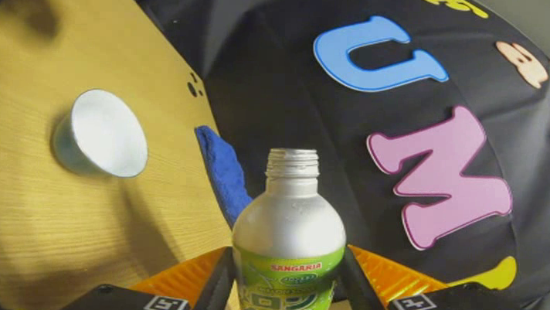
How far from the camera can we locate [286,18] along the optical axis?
1.931 feet

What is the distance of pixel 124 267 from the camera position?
12.8 cm

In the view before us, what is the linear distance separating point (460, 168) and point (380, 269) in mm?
516

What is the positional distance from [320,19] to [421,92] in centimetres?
36.7

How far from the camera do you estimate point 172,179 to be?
0.920 ft

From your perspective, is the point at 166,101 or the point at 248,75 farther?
the point at 248,75

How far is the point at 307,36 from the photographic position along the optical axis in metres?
0.568

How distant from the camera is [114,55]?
206mm

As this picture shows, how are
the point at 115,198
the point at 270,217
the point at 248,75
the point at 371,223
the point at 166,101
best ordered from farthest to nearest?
the point at 248,75 > the point at 371,223 > the point at 166,101 > the point at 115,198 > the point at 270,217

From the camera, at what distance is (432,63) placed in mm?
473

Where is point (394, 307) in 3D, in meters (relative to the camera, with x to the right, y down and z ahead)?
(0.045, 0.064, 0.059)

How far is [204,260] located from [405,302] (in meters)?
0.108

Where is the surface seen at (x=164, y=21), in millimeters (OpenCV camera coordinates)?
(-293, -405, 445)

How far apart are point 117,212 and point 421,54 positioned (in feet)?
2.388

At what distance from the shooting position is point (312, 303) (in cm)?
10.5

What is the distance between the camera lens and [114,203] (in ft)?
0.511

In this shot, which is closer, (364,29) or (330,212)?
(330,212)

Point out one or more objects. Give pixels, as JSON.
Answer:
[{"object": "open teacup", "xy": [100, 134]}, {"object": "tilted water bottle", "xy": [290, 247]}]
